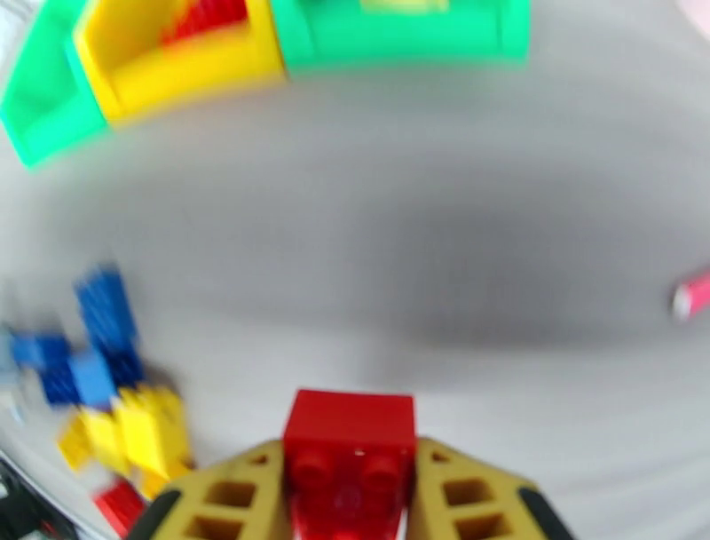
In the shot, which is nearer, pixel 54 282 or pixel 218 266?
pixel 218 266

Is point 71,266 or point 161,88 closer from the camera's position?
point 161,88

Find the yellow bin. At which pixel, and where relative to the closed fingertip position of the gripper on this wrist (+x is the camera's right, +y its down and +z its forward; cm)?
(177,67), offset (-9.6, -15.9, 6.8)

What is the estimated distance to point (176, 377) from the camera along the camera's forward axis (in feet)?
0.65

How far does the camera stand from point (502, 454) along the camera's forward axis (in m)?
0.17

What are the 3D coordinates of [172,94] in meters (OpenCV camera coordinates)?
(-0.099, -0.099, 0.168)

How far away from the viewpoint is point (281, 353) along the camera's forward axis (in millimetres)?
186

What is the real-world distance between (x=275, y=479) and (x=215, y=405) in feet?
0.46

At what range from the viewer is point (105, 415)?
0.569 ft

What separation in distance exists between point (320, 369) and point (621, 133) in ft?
0.71

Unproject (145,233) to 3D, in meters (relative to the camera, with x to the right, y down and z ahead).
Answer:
(-0.129, -0.025, 0.204)

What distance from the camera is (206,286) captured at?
0.20 m

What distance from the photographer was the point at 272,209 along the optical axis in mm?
190

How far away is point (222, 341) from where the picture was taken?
192mm

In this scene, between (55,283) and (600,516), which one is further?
(55,283)

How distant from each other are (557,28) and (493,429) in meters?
0.24

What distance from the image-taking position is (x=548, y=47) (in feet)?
0.55

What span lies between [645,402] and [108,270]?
336mm
